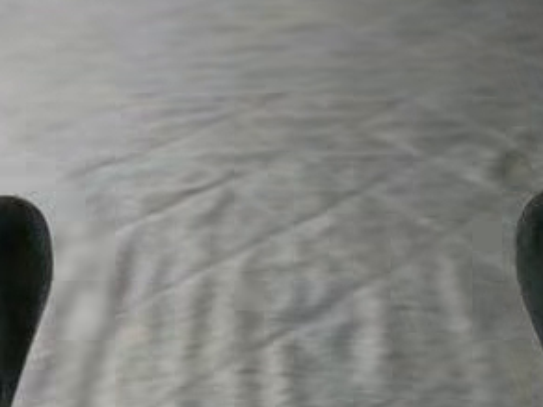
Relative to the camera, the spot at pixel (486, 227) sits at a depth of 70.3 centimeters.
The spot at pixel (382, 233) has a depth from the camera of 69.4 centimeters.
The vector from the spot at pixel (216, 58) to the spot at pixel (285, 62) has a length of 8.8 centimeters.
The z-distance from the camera to the spot at pixel (110, 121) is 83.5 centimeters.
In camera coordinates, the spot at pixel (495, 164) has a depth of 78.3 centimeters.
The spot at pixel (285, 62) sits 95.3 centimeters from the camera.
Measured point to point, the spot at pixel (495, 164) and the spot at pixel (110, 121) are 41.4 centimeters apart.
